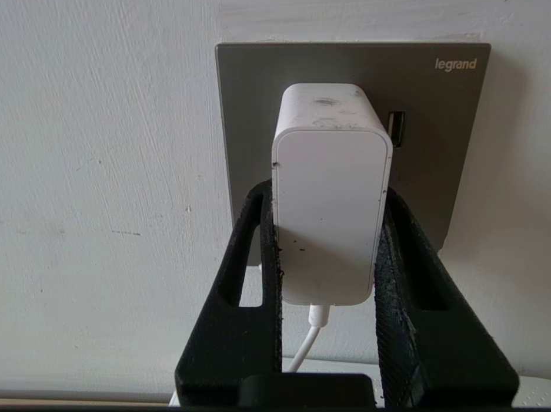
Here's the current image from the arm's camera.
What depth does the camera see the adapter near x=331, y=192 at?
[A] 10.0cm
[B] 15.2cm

A

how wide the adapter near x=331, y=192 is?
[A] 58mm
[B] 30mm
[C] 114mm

B

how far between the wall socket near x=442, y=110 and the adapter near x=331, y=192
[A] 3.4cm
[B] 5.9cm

B

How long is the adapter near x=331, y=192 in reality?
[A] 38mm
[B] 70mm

B

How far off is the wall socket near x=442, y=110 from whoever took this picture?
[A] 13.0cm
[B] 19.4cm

A

